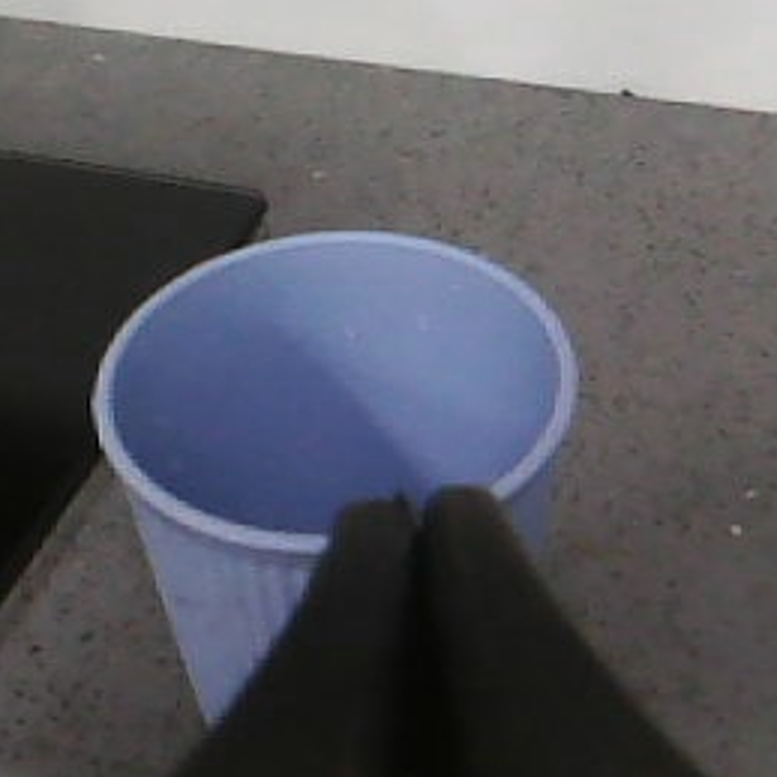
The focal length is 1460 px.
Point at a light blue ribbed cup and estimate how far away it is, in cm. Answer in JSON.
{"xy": [313, 373], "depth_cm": 29.5}
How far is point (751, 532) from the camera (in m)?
0.36
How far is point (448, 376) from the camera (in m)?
0.29
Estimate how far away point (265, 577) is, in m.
0.23
